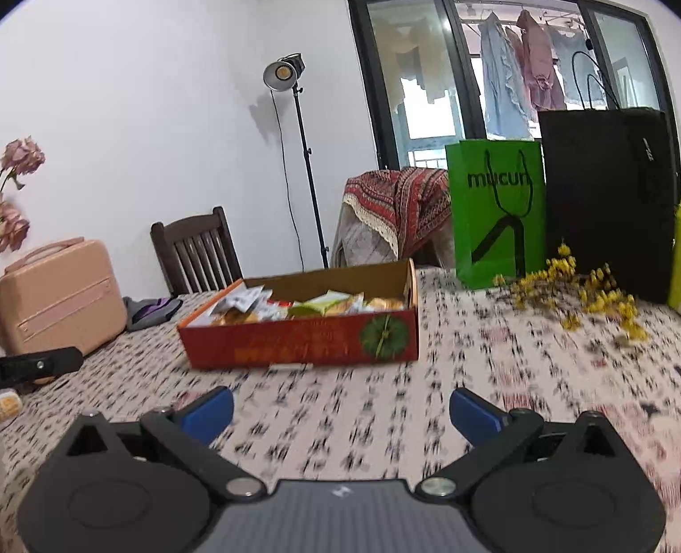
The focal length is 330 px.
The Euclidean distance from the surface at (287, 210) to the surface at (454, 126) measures 1.75 metres.
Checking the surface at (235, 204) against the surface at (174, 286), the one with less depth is the surface at (174, 286).
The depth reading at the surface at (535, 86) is 2.23 metres.
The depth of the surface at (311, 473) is 0.24 metres.
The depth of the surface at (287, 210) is 2.06 metres.
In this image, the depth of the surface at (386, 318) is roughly 0.37 metres.
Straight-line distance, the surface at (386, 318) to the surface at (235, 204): 1.32 metres.
